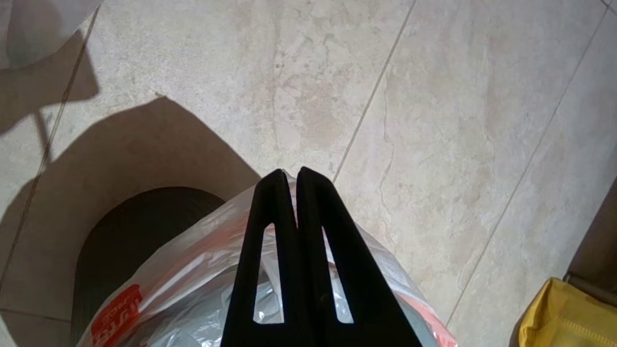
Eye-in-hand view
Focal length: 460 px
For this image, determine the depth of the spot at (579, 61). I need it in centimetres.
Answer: 69.8 cm.
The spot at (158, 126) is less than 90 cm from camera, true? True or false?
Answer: True.
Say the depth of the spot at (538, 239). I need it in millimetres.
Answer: 752 mm.
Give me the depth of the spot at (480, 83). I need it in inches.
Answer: 24.4 in.
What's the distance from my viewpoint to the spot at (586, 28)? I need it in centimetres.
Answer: 68.8 cm.
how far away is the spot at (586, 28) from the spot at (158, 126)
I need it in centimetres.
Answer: 59.4 cm.
